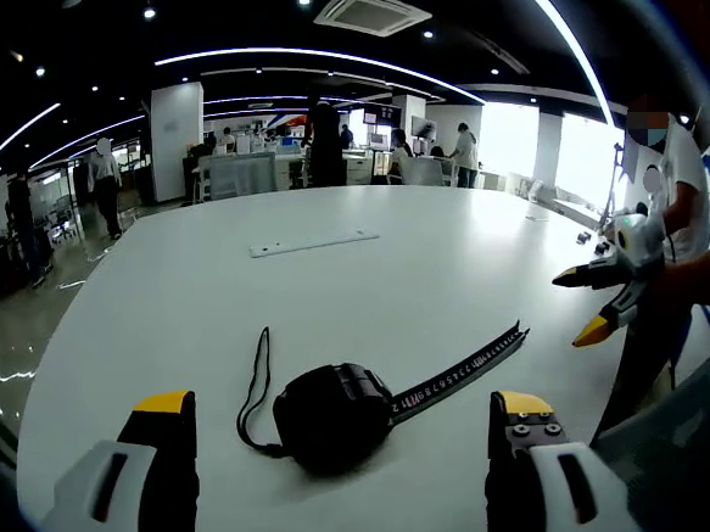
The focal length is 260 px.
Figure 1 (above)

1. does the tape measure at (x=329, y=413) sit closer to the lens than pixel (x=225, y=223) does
Yes.
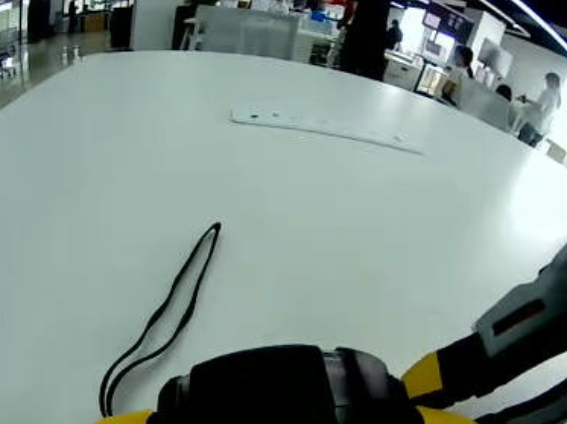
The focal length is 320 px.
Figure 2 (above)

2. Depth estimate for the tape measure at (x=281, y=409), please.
It's 0.063 metres away.
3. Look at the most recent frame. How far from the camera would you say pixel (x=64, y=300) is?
Roughly 0.157 metres from the viewpoint.
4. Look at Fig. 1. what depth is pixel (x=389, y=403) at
It's 0.161 metres away.
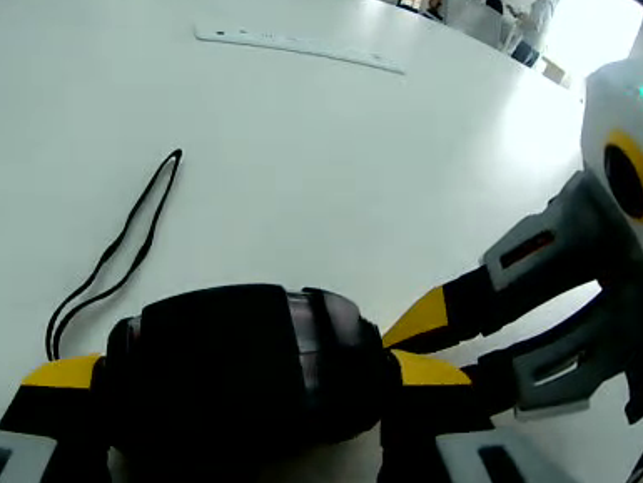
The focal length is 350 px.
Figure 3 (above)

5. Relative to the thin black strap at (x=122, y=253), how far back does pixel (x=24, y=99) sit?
Roughly 0.035 metres farther from the camera.
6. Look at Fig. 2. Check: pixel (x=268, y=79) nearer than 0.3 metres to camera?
No.
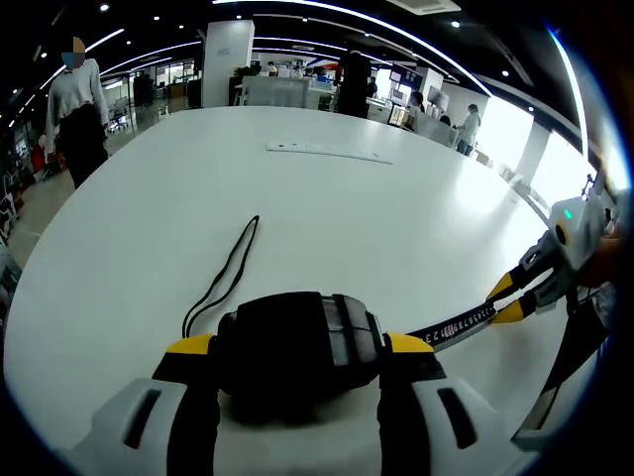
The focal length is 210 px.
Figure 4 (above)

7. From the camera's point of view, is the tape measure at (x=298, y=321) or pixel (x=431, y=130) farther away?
Pixel (x=431, y=130) lies farther out.
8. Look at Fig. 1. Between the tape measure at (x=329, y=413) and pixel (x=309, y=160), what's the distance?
That's roughly 3.072 metres.
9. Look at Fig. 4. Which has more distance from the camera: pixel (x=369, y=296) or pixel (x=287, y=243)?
Pixel (x=287, y=243) is further away.
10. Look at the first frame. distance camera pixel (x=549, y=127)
I'd estimate 3.610 metres.
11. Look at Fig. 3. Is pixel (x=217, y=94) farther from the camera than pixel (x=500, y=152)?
No.
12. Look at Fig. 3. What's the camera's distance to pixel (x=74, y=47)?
Its depth is about 0.259 metres.
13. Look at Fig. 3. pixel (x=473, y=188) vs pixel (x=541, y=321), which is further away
Pixel (x=473, y=188) is further away.
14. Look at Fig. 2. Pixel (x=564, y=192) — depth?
Its depth is about 0.711 metres.
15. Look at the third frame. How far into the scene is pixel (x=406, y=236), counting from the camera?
Maybe 0.238 metres.
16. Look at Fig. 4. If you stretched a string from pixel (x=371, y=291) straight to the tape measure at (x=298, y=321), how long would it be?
roughly 0.130 metres
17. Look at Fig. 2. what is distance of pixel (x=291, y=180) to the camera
Estimated at 0.310 metres.
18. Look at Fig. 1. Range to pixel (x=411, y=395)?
The camera is 0.219 metres from pixel (x=411, y=395).
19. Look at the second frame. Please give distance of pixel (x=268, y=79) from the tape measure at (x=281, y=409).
They're about 0.670 metres apart.
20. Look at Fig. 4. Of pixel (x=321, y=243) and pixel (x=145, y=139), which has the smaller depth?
Pixel (x=321, y=243), it seems.
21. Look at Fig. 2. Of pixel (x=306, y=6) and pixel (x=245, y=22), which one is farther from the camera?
Pixel (x=306, y=6) is more distant.
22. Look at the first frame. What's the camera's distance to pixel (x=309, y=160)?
It's roughly 2.844 metres from the lens.
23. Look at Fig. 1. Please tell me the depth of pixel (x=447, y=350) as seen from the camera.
I'd estimate 0.287 metres.
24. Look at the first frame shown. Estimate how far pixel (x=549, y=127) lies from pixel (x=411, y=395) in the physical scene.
Just about 6.099 metres.
